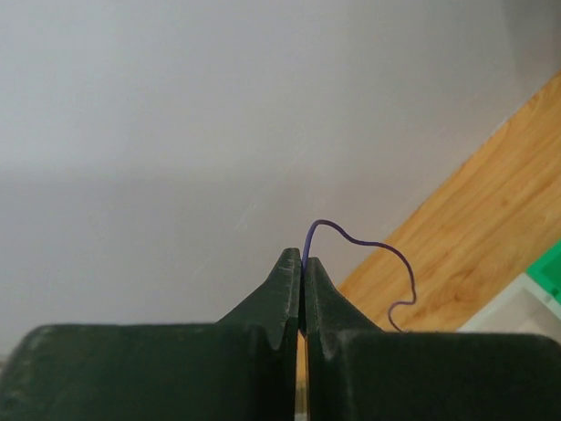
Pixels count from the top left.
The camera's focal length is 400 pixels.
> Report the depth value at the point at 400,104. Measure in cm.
49.0 cm
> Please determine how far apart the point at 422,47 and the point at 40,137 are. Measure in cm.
41.8 cm
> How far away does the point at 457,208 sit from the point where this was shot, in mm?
561 mm
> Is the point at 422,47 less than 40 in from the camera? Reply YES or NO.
YES
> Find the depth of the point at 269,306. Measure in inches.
3.7 in
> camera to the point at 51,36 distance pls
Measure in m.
0.343 m
